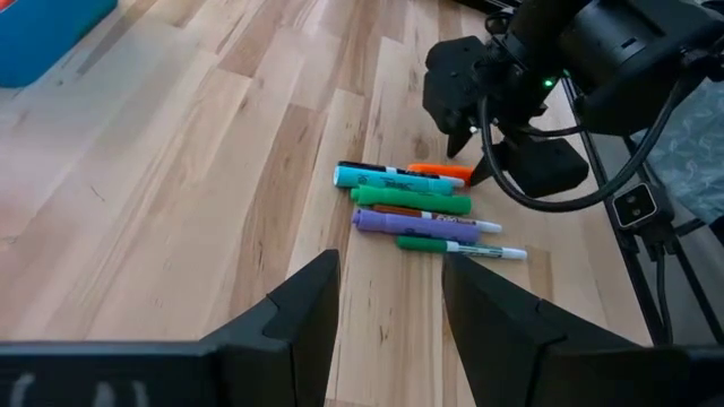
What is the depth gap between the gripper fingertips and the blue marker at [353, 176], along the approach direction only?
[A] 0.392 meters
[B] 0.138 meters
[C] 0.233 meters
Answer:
[C] 0.233 meters
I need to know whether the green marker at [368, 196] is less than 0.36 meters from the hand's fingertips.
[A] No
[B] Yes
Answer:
[B] Yes
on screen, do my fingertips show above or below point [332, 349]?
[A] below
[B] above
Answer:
[B] above
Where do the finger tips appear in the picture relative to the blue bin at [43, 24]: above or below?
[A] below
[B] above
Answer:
[A] below
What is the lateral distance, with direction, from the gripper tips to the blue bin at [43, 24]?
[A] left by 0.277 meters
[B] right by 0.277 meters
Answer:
[A] left by 0.277 meters
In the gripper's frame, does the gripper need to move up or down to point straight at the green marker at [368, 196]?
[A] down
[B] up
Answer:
[A] down
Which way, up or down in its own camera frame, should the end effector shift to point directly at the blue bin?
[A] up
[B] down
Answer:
[A] up
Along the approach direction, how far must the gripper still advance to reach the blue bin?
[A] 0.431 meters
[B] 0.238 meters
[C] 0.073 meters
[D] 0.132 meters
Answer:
[B] 0.238 meters
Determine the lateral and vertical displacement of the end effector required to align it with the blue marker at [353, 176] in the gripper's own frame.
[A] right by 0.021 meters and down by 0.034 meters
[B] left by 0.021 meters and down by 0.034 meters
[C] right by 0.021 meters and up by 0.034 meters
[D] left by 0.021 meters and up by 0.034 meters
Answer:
[B] left by 0.021 meters and down by 0.034 meters
